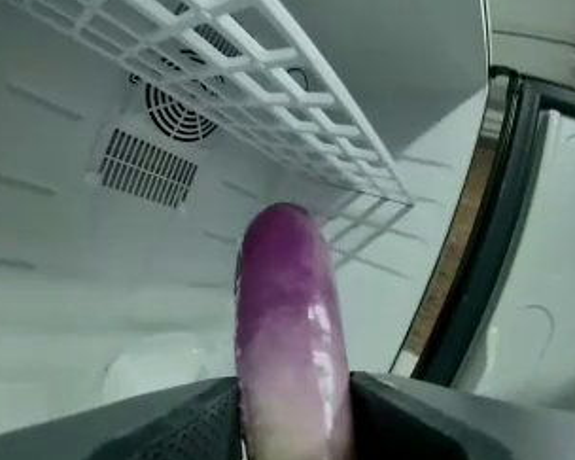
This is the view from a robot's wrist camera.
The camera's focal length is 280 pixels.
Q1. what depth is point 34,127 at
No need to be exact.
A1. 0.17 metres

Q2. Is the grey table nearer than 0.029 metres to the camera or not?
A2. Grey table not found

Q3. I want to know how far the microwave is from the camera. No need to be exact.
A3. Not in frame

